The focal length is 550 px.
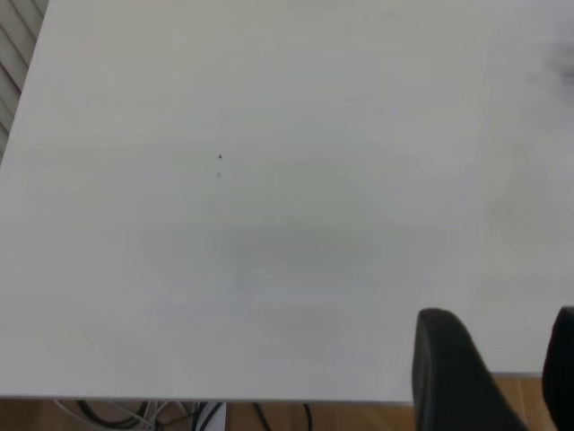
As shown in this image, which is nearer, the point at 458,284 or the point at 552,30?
the point at 458,284

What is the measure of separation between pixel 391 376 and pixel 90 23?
51.4cm

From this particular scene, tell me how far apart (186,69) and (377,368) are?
377mm

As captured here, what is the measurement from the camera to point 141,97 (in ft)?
1.944

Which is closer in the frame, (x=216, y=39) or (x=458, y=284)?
(x=458, y=284)

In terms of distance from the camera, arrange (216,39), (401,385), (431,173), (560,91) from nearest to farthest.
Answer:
(401,385) < (431,173) < (560,91) < (216,39)

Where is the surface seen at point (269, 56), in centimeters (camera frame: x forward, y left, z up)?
(61.6, 2.6, 18.6)

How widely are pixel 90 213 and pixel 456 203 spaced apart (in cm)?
35.1

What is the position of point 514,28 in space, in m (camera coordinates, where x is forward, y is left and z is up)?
(0.627, -0.250, 0.219)

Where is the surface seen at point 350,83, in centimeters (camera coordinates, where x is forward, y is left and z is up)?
(59.7, -6.2, 15.1)

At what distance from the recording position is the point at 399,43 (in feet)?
2.034

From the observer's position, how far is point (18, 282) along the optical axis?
0.500 metres

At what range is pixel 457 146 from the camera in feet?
1.825

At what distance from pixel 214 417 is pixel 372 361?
68.4 centimetres

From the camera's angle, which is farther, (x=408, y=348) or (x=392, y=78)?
(x=392, y=78)

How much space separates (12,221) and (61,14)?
0.272 meters

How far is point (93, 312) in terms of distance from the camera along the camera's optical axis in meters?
0.485

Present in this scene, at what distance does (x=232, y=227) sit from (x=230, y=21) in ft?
0.874

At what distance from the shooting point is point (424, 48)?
24.27 inches

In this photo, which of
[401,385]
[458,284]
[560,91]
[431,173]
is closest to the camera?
[401,385]

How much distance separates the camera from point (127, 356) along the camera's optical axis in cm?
46.8

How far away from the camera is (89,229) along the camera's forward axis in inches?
20.56

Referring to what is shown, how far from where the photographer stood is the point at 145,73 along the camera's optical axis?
60.8 centimetres
